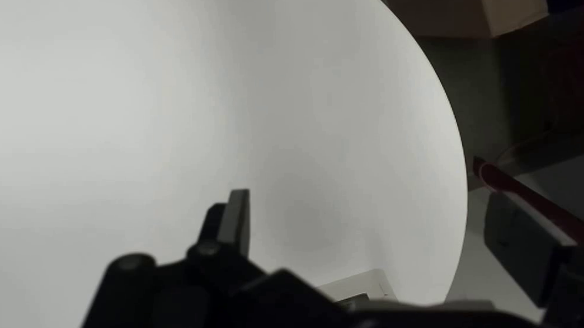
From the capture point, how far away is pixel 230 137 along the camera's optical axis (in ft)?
1.992

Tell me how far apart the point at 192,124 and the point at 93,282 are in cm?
29.9

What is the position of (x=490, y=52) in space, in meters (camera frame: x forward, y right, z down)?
(1.391, 0.636, -0.360)

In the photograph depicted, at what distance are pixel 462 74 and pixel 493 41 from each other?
0.134m

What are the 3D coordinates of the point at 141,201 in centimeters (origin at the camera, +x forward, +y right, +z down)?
(62.8, -22.0, 5.5)

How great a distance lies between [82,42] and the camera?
0.551 metres

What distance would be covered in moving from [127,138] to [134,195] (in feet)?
0.281

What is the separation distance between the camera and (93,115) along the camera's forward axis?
58.3cm

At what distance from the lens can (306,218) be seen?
65.7 centimetres

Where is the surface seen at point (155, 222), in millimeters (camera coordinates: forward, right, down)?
(639, -203, 87)

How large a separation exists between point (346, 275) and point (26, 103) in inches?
20.81

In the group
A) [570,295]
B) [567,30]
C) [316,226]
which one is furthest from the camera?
[567,30]

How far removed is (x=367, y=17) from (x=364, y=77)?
0.078 m

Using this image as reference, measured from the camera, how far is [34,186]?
0.609 meters

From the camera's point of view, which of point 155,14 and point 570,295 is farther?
point 155,14

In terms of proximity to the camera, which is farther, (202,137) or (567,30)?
(567,30)

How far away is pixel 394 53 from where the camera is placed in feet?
1.931

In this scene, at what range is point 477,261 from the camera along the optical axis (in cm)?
115.0

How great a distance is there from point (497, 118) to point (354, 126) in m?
1.026

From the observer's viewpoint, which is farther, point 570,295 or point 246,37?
point 246,37

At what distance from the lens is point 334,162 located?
0.632m

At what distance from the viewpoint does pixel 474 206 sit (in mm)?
1363

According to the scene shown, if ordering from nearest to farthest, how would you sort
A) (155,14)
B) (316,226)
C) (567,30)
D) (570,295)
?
(570,295), (155,14), (316,226), (567,30)
